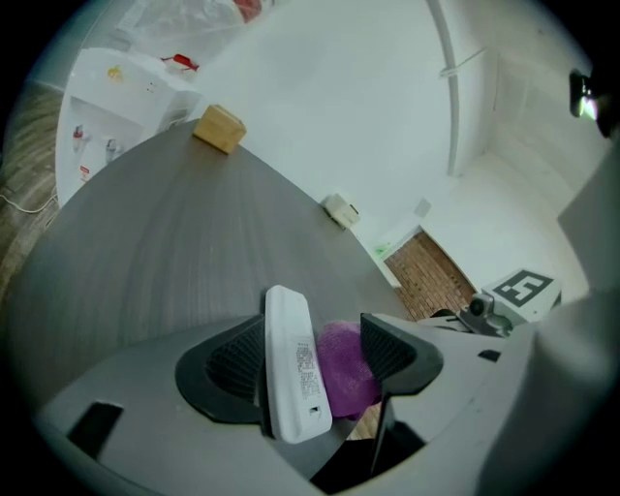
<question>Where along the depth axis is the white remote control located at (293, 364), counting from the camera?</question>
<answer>78 mm</answer>
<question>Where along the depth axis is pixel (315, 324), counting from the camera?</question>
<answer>169 mm</answer>
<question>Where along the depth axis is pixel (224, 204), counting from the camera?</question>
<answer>192 mm</answer>
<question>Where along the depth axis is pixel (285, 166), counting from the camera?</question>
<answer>641 mm</answer>
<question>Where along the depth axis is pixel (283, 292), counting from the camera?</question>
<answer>116 mm</answer>
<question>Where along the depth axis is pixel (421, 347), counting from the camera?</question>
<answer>38 mm</answer>
